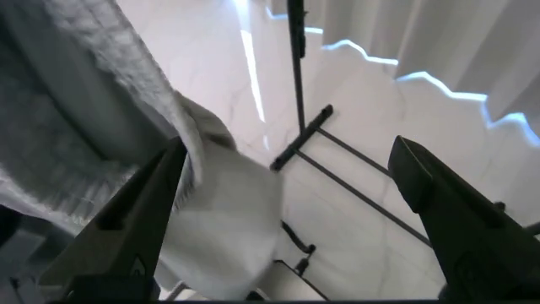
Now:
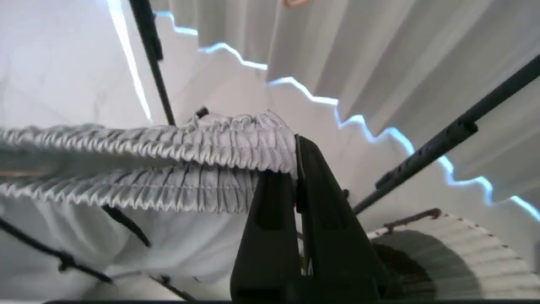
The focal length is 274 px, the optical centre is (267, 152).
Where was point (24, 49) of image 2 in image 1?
[177, 59]
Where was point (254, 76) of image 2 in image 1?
[380, 72]
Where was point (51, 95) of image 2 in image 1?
[196, 95]
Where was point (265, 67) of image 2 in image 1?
[394, 62]
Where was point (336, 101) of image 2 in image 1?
[484, 97]
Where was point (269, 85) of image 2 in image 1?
[398, 81]
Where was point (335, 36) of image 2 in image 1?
[496, 17]
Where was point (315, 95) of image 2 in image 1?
[456, 90]
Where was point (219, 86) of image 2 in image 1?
[343, 84]
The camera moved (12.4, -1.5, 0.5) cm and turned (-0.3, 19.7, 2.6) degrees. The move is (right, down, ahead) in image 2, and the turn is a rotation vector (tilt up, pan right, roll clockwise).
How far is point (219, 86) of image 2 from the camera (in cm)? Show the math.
Match in image 1: (343, 84)
Lens distortion: small
With the camera's turn undone = (343, 84) rotated by (0.3, -19.7, -2.6) degrees = (244, 84)
Shift in x = 244 - 219 = 25 px
Pixels from centre = 244 - 267 = -23 px
Depth = (focal length × move right - pixels from centre × move ahead) / shift = (274 × 12.4 - (-23) × 0.5) / 25 = (3397.6 - (-11.5)) / 25 = 3409.1 / 25 = 136.4 cm
